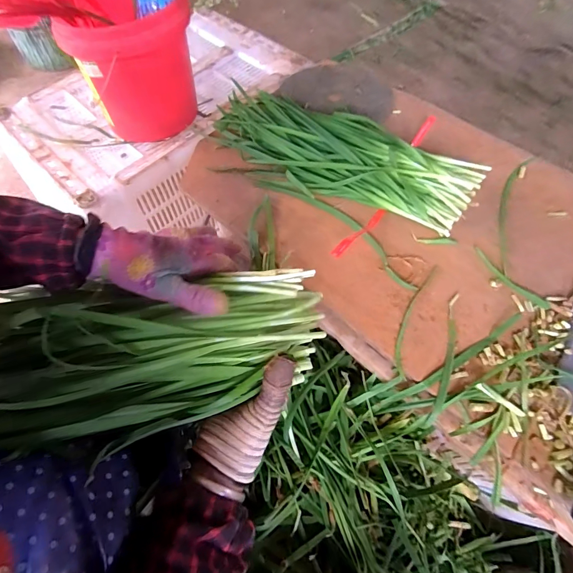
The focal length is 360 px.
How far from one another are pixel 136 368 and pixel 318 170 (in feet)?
1.33

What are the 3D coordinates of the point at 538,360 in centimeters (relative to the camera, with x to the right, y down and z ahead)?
(28.5, 8.5, 44.8)

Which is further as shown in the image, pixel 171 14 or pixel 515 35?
pixel 515 35

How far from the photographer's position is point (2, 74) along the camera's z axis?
1361mm

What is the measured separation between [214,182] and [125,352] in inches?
14.07

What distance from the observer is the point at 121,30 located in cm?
48.3

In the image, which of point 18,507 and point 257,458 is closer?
point 18,507

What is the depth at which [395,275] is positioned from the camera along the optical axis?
49.8 cm

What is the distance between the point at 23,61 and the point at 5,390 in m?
1.68

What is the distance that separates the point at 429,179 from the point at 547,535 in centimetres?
51.8

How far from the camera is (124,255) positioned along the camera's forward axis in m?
0.29

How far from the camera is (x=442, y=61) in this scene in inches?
58.14

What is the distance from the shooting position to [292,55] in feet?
2.52

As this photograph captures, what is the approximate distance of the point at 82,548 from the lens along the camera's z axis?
0.876 feet

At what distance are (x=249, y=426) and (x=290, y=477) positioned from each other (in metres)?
0.13

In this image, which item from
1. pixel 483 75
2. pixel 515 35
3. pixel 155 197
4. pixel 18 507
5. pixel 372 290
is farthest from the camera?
pixel 515 35

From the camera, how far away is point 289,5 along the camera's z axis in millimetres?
1627

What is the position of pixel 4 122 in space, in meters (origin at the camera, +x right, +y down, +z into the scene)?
(-0.551, -0.319, 0.652)

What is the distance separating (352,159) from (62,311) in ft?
1.46

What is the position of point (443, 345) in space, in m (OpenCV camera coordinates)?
(0.184, 0.071, 0.455)

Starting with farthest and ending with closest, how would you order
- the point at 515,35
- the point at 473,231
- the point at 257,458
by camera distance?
the point at 515,35 > the point at 473,231 > the point at 257,458

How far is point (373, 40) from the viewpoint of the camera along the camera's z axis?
1553 millimetres

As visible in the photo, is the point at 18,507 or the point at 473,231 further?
the point at 473,231
